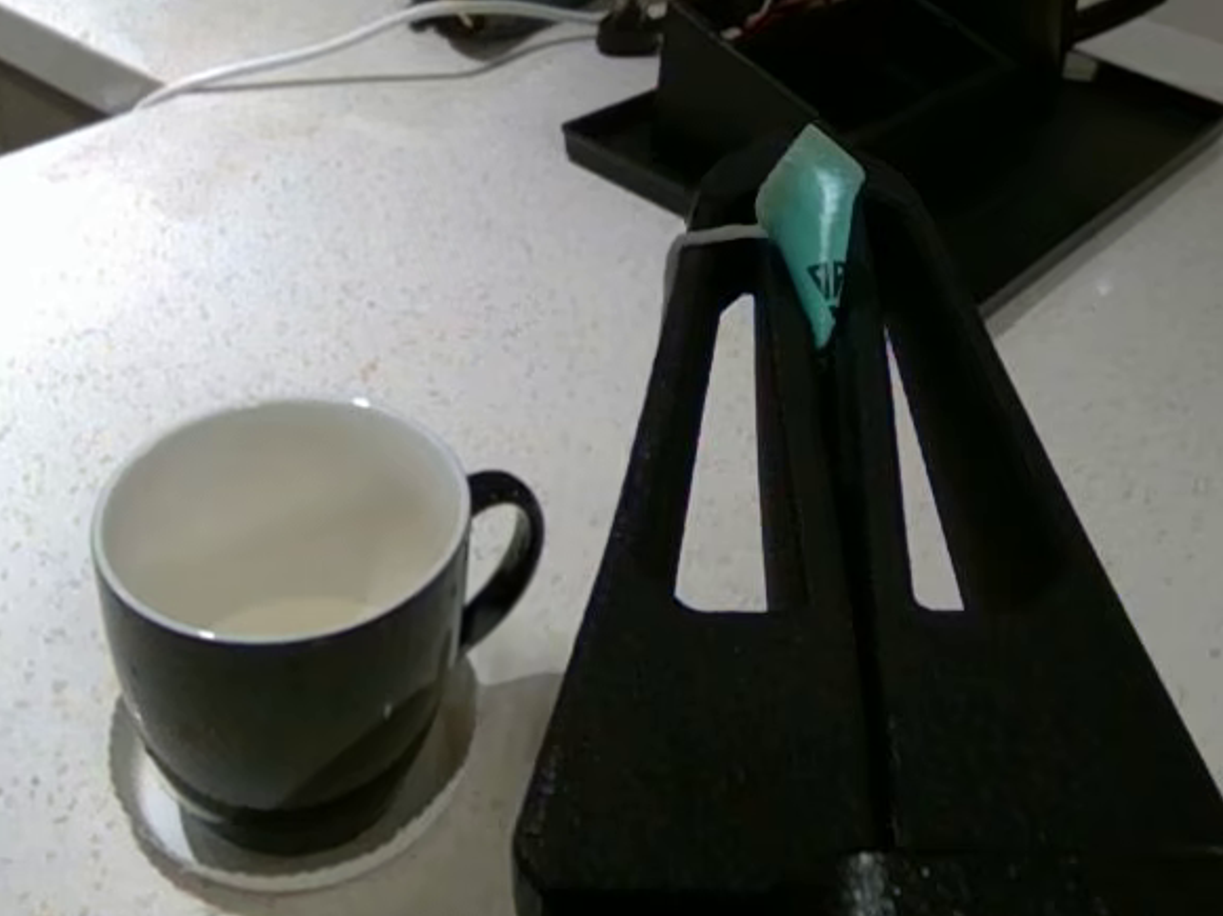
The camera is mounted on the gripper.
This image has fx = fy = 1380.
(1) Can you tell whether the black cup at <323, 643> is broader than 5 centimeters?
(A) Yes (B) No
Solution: (A) Yes
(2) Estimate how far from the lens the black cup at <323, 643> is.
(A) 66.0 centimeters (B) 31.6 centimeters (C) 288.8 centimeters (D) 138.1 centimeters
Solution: (B) 31.6 centimeters
